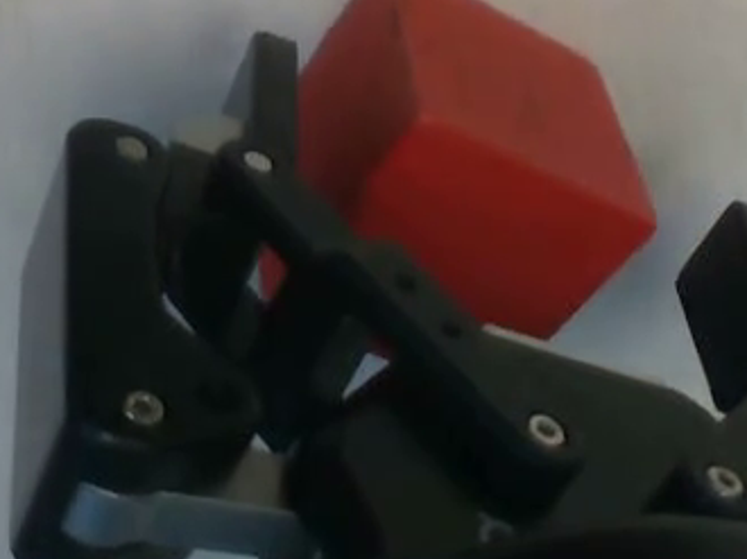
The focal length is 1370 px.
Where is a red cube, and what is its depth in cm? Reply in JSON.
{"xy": [462, 141], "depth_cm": 21.1}
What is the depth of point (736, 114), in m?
0.275
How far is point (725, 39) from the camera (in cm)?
26.3
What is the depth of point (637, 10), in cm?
25.6
